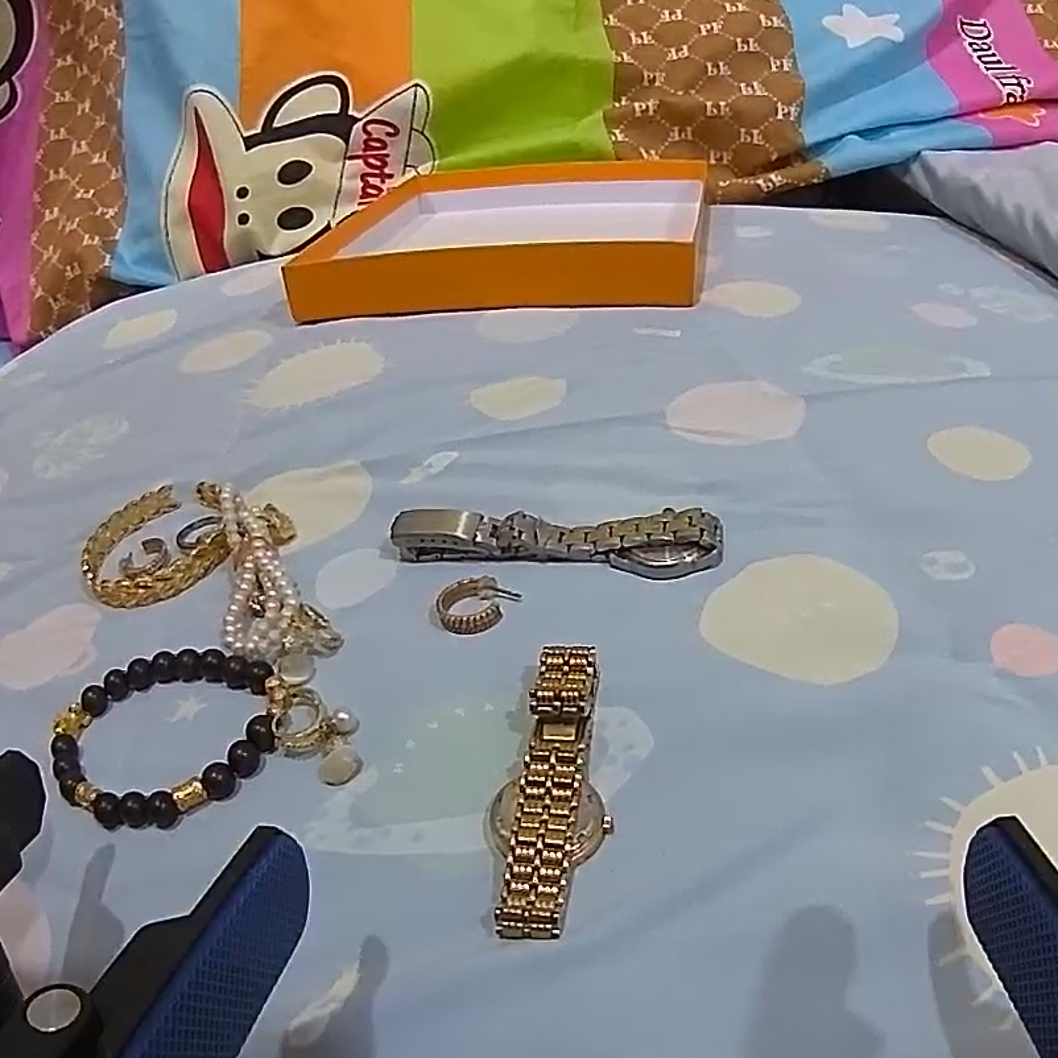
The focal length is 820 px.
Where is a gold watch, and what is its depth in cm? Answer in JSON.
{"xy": [549, 819], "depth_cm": 15.6}
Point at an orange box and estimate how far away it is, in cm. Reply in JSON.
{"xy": [592, 213], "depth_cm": 48.9}
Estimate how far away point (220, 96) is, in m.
0.450
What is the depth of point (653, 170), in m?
0.493
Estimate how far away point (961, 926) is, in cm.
13.5
